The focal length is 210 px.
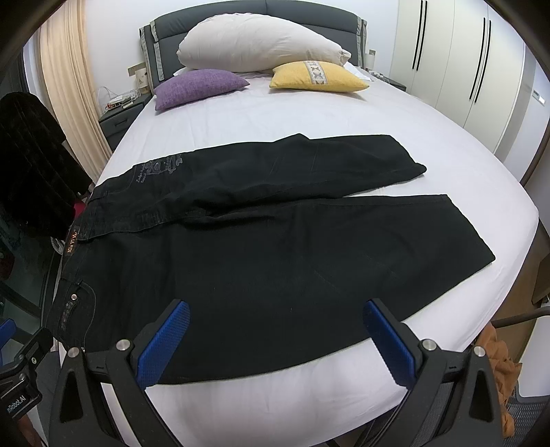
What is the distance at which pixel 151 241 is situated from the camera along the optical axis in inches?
10.38

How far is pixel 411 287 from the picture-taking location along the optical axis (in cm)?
22.8

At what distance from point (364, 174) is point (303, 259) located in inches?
8.48

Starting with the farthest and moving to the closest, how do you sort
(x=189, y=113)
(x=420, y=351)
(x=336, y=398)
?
(x=189, y=113), (x=336, y=398), (x=420, y=351)

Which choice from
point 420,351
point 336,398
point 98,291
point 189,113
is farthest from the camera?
point 189,113

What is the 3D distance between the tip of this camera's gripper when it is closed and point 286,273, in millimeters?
115

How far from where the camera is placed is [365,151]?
1.307 feet

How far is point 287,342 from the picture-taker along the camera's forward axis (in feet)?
0.65

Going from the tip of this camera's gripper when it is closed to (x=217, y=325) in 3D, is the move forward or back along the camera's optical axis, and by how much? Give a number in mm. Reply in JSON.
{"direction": "forward", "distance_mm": 76}

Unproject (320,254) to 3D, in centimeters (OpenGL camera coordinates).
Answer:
(5.4, -2.0, -25.8)

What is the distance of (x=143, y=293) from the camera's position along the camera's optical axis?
0.22 m

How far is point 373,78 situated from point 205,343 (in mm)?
1848

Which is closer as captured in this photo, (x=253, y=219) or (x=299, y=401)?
(x=299, y=401)

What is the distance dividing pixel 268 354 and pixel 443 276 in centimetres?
26.1

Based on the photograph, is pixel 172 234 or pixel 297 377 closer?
pixel 297 377

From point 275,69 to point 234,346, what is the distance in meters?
1.12

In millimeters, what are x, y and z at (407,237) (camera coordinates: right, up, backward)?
(196, 2, -274)

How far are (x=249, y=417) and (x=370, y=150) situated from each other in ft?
1.64

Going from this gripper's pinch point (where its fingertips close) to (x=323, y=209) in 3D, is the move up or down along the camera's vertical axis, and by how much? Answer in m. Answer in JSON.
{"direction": "up", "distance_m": 0.077}

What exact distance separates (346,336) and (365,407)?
8.9 centimetres

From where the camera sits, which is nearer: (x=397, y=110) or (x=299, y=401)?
(x=299, y=401)

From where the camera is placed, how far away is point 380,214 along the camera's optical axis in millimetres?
299

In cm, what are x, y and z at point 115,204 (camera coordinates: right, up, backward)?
(-29.9, 6.3, -30.6)

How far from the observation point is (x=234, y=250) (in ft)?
0.85

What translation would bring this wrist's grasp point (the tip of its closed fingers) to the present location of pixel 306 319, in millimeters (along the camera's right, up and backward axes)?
(31, -49, -82)

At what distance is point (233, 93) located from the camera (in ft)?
2.35

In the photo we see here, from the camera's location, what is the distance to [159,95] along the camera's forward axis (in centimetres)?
65.6
